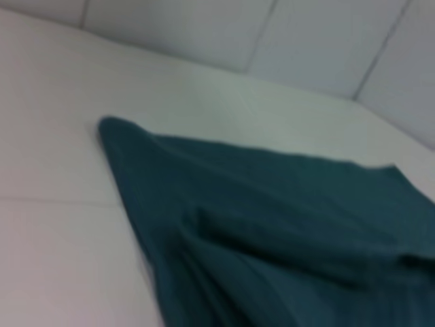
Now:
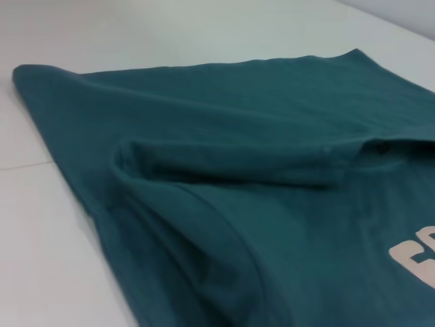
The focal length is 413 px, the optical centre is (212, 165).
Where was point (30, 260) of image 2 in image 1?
[97, 289]
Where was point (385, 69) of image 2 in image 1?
[418, 189]
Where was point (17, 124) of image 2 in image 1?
[97, 166]
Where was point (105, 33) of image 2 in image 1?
[175, 101]
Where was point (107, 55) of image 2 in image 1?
[175, 121]
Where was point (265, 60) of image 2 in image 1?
[310, 156]
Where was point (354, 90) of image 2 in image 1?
[388, 203]
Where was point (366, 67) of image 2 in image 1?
[401, 183]
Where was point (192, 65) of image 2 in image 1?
[245, 145]
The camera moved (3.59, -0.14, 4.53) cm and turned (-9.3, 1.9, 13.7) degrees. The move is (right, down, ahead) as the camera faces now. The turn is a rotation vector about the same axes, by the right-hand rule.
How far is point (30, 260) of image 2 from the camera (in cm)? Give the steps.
In image 1: (97, 289)
Lens distortion: small
With the camera's turn undone = (97, 289) rotated by (9.3, -1.9, -13.7) degrees = (111, 244)
Parallax in x = 111 - 30 = 81 px
Pixels from centre = 111 - 212 = -101 px
Depth = (focal length * move right - pixels from centre * move ahead) / parallax = (413 * 3.59 - (-101) * 4.53) / 81 = (1482.67 - (-457.53)) / 81 = 1940.2 / 81 = 24.0 cm
